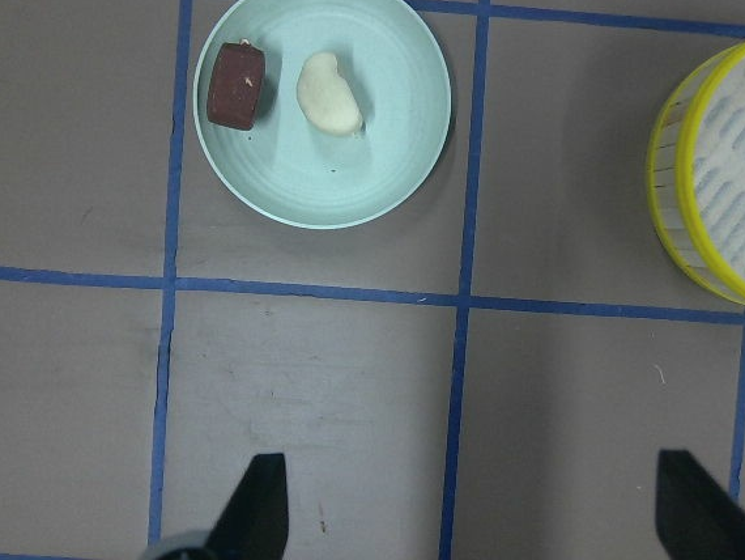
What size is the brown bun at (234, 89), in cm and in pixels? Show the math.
Real span ~ 6.4 cm
Opposite edges: (227, 126), (244, 42)
Span in pixels = sqrt((244 - 227)**2 + (126 - 42)**2) = 86 px
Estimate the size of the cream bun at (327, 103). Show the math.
Real span ~ 6.3 cm
Opposite edges: (307, 59), (342, 135)
Span in pixels = sqrt((342 - 307)**2 + (135 - 59)**2) = 84 px
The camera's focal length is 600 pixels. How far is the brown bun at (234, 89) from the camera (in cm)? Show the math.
Distance from the camera = focal length * real span / span in pixels = 600 * 6.4 / 86 = 44.7 cm
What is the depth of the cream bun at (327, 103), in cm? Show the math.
Distance from the camera = focal length * real span / span in pixels = 600 * 6.3 / 84 = 45.0 cm
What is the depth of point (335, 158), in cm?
49.3
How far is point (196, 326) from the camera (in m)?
0.49
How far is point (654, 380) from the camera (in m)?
0.51
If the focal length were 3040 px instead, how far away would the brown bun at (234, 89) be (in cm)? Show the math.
Distance from the camera = focal length * real span / span in pixels = 3040 * 6.4 / 86 = 226.2 cm
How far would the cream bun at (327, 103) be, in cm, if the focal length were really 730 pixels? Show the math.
Distance from the camera = focal length * real span / span in pixels = 730 * 6.3 / 84 = 54.8 cm
